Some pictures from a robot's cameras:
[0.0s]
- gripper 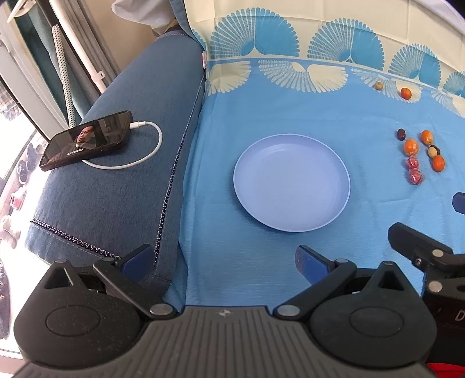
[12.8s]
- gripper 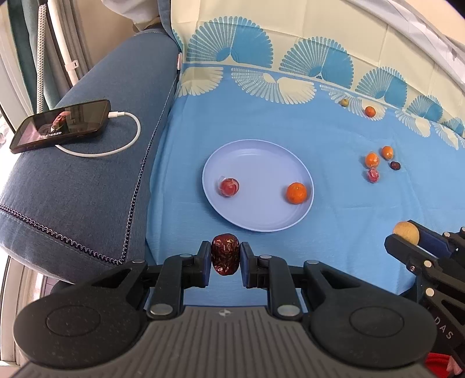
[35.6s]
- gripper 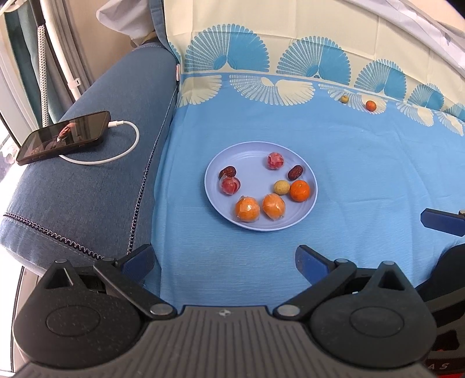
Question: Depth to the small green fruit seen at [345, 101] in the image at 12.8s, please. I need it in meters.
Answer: Along the camera's viewing axis, the small green fruit seen at [345, 101] in the image at 12.8s is 0.569m out.

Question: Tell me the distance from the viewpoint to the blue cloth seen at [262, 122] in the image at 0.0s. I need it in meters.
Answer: From where the picture was taken, the blue cloth seen at [262, 122] in the image at 0.0s is about 0.463m away.

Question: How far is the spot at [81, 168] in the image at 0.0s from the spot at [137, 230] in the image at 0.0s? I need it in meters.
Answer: As the crow flies, the spot at [81, 168] in the image at 0.0s to the spot at [137, 230] in the image at 0.0s is 0.117m.

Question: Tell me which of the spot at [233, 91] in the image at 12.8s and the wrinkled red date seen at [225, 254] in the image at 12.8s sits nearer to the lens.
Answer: Of the spot at [233, 91] in the image at 12.8s and the wrinkled red date seen at [225, 254] in the image at 12.8s, the lower depth value goes to the wrinkled red date seen at [225, 254] in the image at 12.8s.

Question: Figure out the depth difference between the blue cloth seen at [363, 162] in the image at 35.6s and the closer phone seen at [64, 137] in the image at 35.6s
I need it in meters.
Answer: The blue cloth seen at [363, 162] in the image at 35.6s sits deeper in the scene than the phone seen at [64, 137] in the image at 35.6s, by 0.187m.

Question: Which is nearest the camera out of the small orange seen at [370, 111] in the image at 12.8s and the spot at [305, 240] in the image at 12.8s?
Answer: When the small orange seen at [370, 111] in the image at 12.8s and the spot at [305, 240] in the image at 12.8s are compared by distance to the camera, the closer is the spot at [305, 240] in the image at 12.8s.

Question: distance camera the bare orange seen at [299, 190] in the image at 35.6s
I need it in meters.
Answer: The depth at the bare orange seen at [299, 190] in the image at 35.6s is 0.354m.

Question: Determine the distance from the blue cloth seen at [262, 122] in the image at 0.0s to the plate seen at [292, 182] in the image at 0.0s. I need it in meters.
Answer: The blue cloth seen at [262, 122] in the image at 0.0s and the plate seen at [292, 182] in the image at 0.0s are 0.176m apart.

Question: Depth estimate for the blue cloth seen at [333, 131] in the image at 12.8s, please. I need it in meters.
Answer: The depth at the blue cloth seen at [333, 131] in the image at 12.8s is 0.505m.

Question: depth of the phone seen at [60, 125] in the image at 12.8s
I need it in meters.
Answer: The phone seen at [60, 125] in the image at 12.8s has a depth from the camera of 0.218m.

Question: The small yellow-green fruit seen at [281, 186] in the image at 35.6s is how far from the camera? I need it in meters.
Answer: The small yellow-green fruit seen at [281, 186] in the image at 35.6s appears at a camera distance of 0.365m.

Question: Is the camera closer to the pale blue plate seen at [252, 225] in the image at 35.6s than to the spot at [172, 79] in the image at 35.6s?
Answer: Yes.

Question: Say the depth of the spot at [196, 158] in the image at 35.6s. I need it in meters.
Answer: As far as I can tell, the spot at [196, 158] in the image at 35.6s is 0.439m from the camera.

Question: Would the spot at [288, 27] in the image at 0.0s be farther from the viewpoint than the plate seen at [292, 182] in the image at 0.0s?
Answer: Yes.

